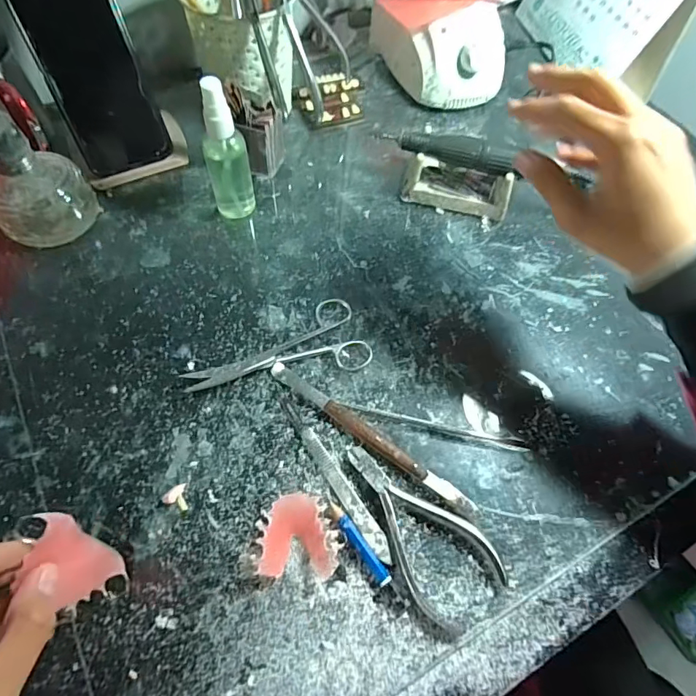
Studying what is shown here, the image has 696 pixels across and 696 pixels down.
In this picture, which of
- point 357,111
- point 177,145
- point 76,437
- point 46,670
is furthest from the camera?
point 357,111

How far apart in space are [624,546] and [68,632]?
1.131 feet

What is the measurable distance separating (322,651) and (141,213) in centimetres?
37.2

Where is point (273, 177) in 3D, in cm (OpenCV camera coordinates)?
(-7.2, -16.3, 43.8)

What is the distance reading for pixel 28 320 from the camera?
350 mm

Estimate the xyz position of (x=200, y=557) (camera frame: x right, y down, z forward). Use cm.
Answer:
(-9.1, 12.9, 28.1)

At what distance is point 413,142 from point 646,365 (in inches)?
10.70

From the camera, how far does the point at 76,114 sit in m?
0.393

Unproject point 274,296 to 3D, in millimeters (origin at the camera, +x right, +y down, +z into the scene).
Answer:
(-60, -42, 374)

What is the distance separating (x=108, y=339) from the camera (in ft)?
1.137

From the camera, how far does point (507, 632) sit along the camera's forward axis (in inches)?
10.79

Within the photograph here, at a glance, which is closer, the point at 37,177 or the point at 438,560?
the point at 438,560

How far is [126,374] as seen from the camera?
334mm

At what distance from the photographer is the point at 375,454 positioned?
31.8cm

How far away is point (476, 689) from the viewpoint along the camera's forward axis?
259mm

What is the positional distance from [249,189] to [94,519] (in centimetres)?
28.5

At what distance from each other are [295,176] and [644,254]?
310 mm

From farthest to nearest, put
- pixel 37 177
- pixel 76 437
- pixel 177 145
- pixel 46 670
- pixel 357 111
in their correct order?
pixel 357 111 → pixel 177 145 → pixel 37 177 → pixel 76 437 → pixel 46 670

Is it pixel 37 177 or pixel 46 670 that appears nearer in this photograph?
pixel 46 670

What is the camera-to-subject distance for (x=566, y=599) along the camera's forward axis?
0.931 feet

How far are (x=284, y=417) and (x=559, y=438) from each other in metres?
0.199

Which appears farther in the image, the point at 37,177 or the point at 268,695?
the point at 37,177

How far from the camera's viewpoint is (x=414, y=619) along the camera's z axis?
0.271 metres
